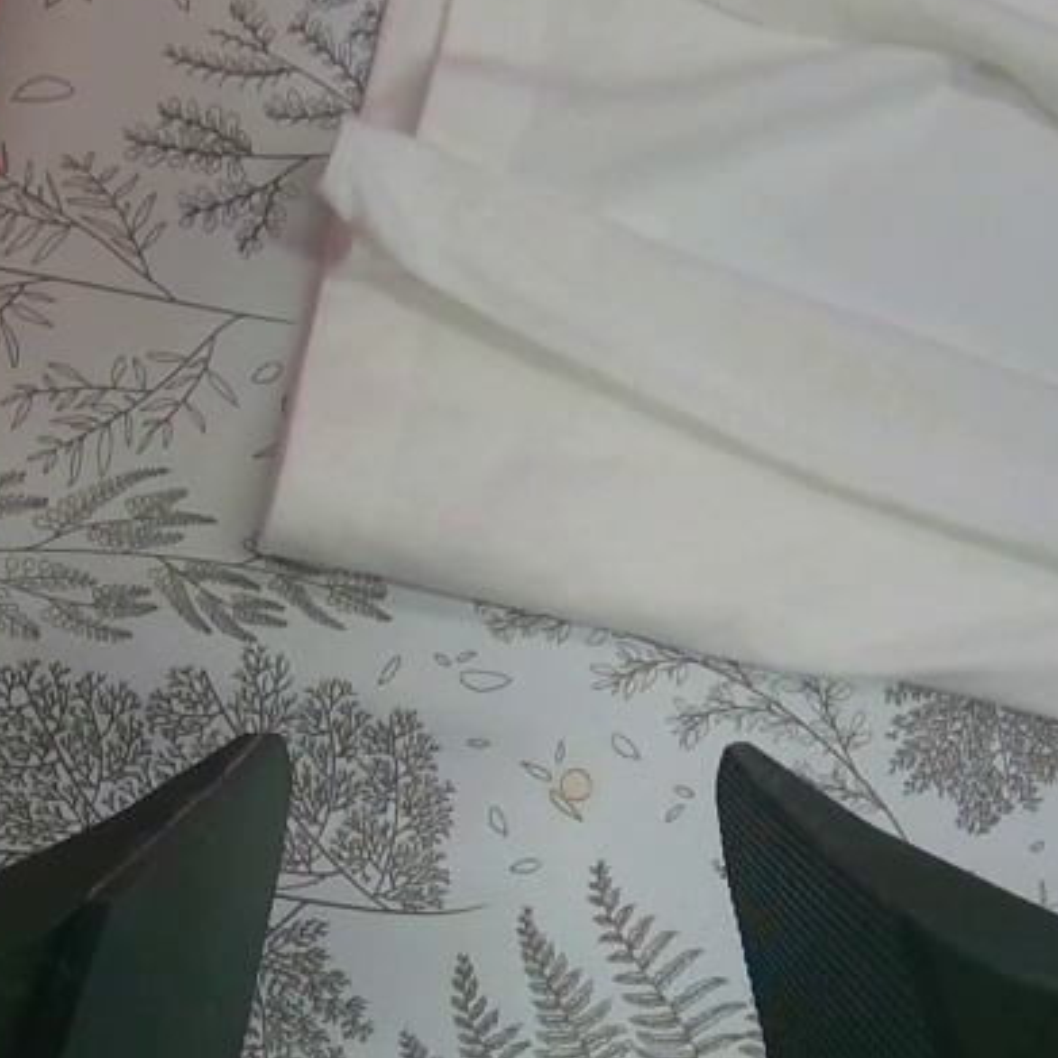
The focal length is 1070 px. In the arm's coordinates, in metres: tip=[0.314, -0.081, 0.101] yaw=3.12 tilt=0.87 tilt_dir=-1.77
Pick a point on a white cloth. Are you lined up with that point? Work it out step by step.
White cloth: at (737, 342)
Going straight down, the gripper lands at: (416, 710)
Gap right in the image: about 0.072 m
Gap up in the image: about 0.083 m
Image right, in the arm's axes = (cos(yaw), sin(yaw)) = (cos(3.12), sin(3.12)) = (-1.000, 0.022)
Image up, in the arm's axes = (-sin(yaw), cos(yaw)) = (-0.022, -1.000)
Move = gap right * image right + gap up * image up = 0.072 * (-1.000, 0.022) + 0.083 * (-0.022, -1.000) = (-0.074, -0.081) m
Target = tip + move = (0.314, -0.081) + (-0.074, -0.081) = (0.240, -0.162) m
Distance to move = sqrt((-0.074)^2 + (-0.081)^2) = 0.110 m
Lined up (within 0.02 m)? 0.110 >= 0.02, so no
